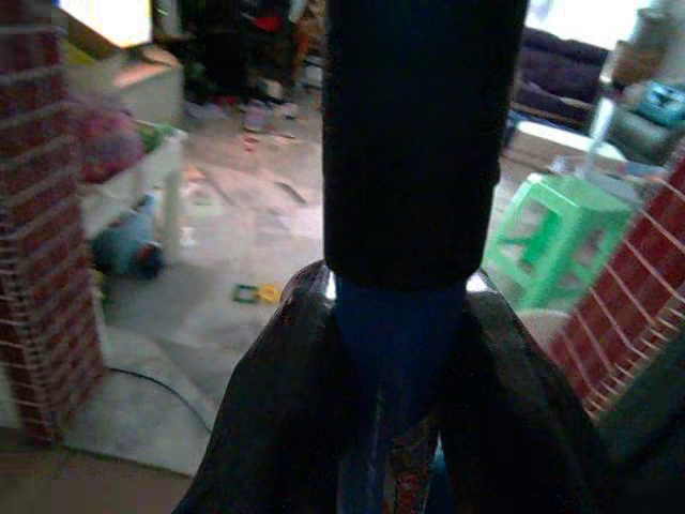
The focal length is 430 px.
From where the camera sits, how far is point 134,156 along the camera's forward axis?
95.3 centimetres

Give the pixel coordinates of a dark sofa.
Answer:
(565, 74)

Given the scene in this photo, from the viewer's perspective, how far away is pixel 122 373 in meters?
0.994

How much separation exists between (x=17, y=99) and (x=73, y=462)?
666mm

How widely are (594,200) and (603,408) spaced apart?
0.925 metres

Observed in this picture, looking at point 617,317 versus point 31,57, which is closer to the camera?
point 31,57

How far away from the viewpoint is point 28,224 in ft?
2.000

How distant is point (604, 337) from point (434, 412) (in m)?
0.762

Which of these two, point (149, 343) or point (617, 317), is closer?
point (617, 317)

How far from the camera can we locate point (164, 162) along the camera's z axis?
109.8 centimetres

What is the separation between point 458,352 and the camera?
7.1 centimetres

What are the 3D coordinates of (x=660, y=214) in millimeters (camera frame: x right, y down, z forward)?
(465, -53, 641)

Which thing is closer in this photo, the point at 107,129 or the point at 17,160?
the point at 17,160

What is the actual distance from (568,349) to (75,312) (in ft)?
2.939

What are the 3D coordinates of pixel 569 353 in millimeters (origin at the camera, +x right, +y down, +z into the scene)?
(407, 185, 786)

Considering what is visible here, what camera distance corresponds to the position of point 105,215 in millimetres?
897

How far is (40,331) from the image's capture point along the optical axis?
693 mm

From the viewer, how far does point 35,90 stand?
57.0 cm
